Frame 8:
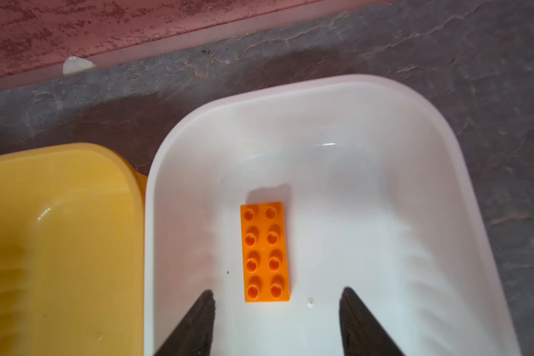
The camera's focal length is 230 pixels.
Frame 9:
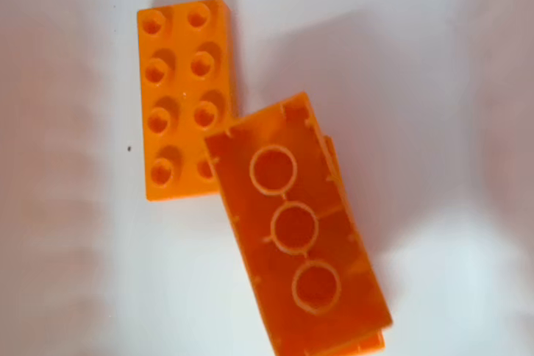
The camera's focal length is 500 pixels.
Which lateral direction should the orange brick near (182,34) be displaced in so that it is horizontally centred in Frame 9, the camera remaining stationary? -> right
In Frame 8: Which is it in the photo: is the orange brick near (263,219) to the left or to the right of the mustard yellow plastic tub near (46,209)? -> right
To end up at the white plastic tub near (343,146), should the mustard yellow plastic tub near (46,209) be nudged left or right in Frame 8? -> right
